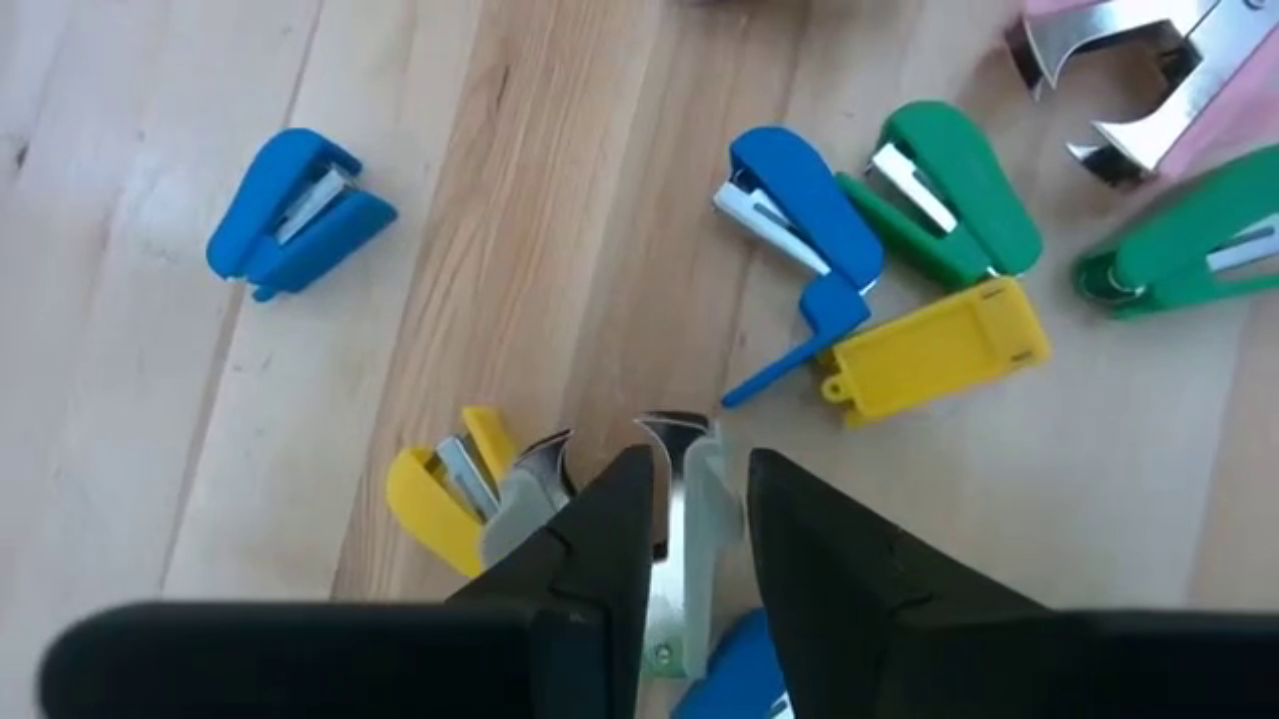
Tell me how long the blue stapler at (304, 218) is, end to end. I need it in millimeters. It comes to about 41 mm.
Give your best guess for how wide the yellow stapler at (962, 342) is. I need it in millimeters. I'd estimate 15 mm.
How far is the blue stapler at (304, 218) from where the picture was taken? I need it in millimeters. The camera is 147 mm from the blue stapler at (304, 218).
